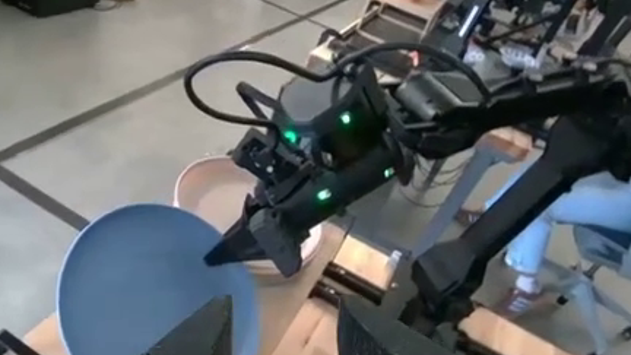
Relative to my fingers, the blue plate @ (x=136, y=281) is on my left.
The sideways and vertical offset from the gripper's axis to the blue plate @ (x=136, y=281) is 0.119 meters left and 0.141 meters down.
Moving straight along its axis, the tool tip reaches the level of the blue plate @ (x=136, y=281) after 0.315 meters.
